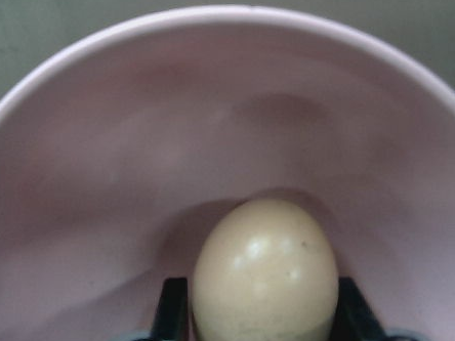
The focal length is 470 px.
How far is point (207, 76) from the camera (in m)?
0.13
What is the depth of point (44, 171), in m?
0.13
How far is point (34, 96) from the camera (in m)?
0.10
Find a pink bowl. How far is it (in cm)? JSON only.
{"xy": [91, 186], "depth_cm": 14.6}
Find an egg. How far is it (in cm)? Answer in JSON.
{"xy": [264, 286], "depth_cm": 12.0}
